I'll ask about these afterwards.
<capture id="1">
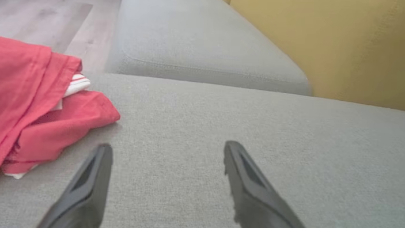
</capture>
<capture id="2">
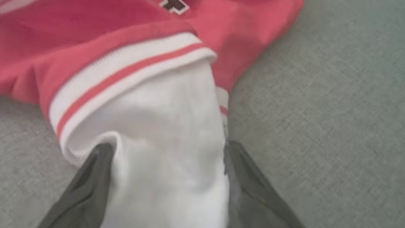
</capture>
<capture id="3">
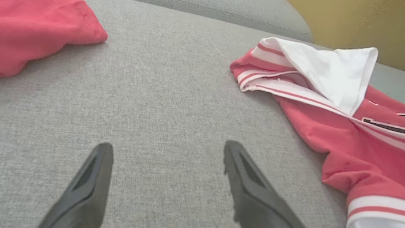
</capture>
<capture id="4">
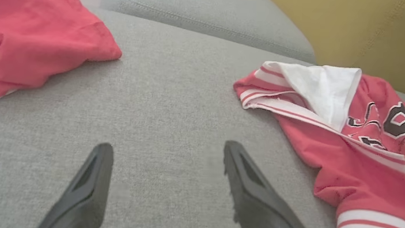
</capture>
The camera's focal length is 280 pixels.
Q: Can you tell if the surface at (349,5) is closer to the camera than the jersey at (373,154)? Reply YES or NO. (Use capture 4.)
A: NO
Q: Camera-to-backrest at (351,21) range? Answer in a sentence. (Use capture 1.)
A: The backrest at (351,21) sits about 732mm away.
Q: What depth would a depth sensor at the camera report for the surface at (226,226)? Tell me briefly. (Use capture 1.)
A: Looks like 274mm.
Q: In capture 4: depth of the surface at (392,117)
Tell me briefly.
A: 340mm, roughly.
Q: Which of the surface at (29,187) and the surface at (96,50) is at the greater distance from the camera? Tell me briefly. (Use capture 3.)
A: the surface at (96,50)
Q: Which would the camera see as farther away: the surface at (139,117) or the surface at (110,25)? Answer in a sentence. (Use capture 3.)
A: My answer is the surface at (110,25).
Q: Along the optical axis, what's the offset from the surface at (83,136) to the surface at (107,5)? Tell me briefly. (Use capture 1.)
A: Around 1683mm deeper.
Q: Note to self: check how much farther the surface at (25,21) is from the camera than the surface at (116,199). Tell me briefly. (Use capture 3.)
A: Close to 25mm.
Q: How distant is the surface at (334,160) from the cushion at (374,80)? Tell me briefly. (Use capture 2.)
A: Roughly 74mm.
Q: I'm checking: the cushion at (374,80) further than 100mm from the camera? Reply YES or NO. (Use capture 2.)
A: YES
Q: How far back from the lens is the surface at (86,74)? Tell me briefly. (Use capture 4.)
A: 253mm.
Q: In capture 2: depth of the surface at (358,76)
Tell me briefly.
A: Somewhere near 190mm.
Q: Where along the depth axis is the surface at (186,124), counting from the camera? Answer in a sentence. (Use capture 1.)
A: It's about 388mm away.
